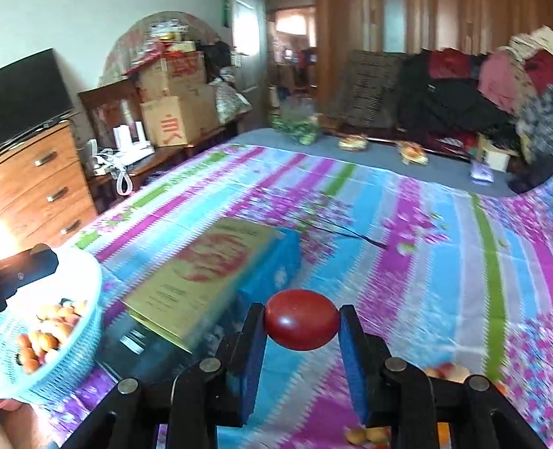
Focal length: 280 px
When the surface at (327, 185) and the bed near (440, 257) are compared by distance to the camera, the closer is the bed near (440, 257).
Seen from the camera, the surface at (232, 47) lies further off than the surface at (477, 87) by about 907 mm.
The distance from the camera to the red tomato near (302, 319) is 105 mm.
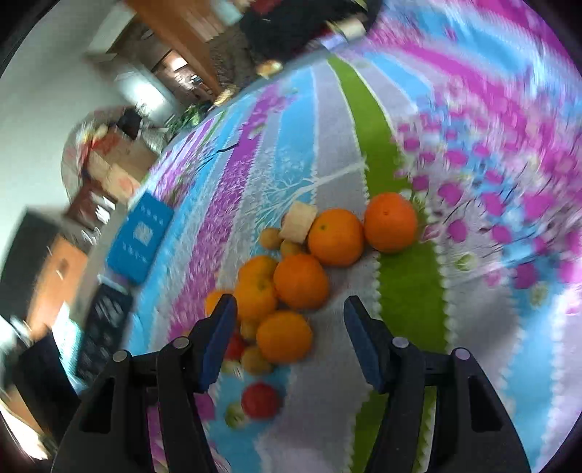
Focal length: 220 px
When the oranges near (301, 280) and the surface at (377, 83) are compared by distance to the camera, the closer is the oranges near (301, 280).
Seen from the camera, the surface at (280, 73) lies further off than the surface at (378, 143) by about 500 mm.
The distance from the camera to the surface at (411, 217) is 130 mm.
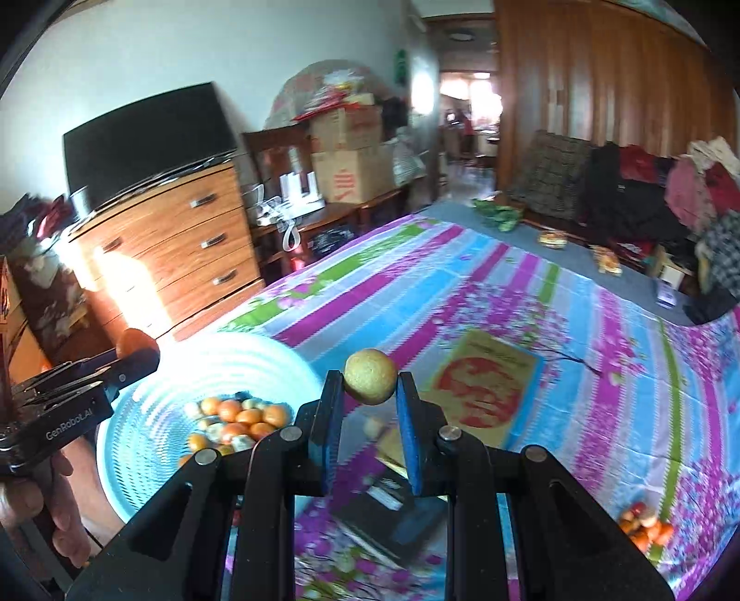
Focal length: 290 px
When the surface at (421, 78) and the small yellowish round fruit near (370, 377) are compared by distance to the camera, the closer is the small yellowish round fruit near (370, 377).
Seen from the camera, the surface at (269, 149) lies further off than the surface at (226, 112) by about 244 mm.
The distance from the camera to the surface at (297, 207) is 1427 mm.
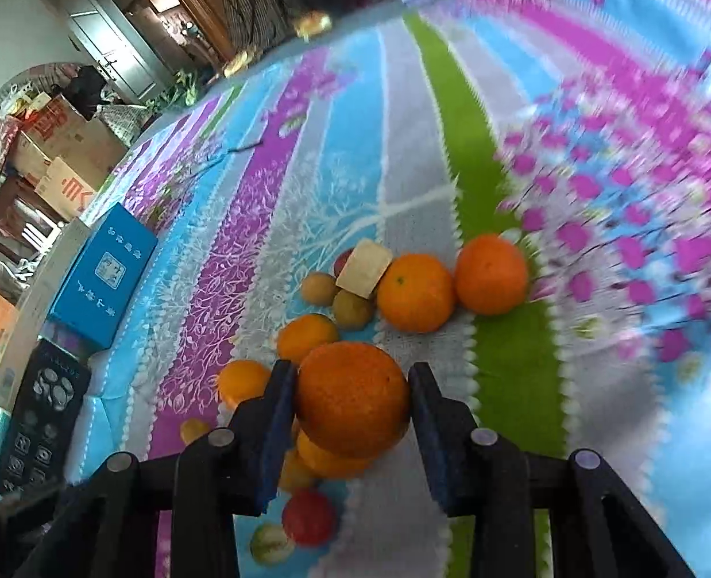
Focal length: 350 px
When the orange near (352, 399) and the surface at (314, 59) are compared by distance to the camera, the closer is the orange near (352, 399).
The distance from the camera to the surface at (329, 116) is 408 mm.
